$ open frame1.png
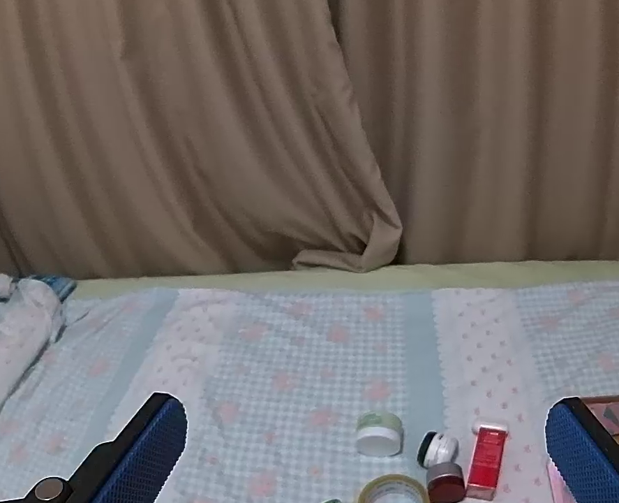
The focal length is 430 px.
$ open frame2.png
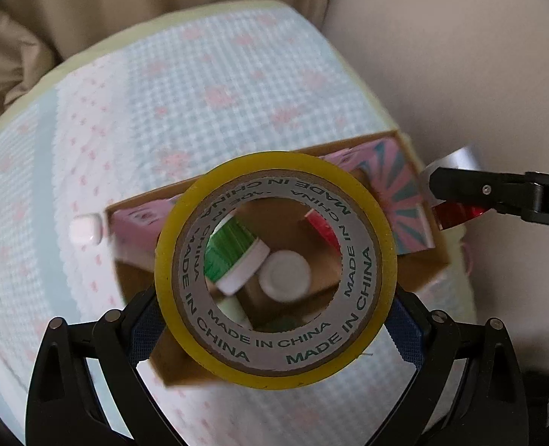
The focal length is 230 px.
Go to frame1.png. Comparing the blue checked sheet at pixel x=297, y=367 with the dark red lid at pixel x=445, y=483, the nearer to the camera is the dark red lid.
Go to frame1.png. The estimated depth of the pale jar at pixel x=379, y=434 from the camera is 56.4 centimeters.
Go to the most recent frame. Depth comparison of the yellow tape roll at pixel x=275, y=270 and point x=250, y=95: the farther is point x=250, y=95.
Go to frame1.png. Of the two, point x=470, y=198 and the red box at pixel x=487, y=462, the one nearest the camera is the red box at pixel x=487, y=462.
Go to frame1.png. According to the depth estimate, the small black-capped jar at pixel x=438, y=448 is 51.7 centimeters from the camera.
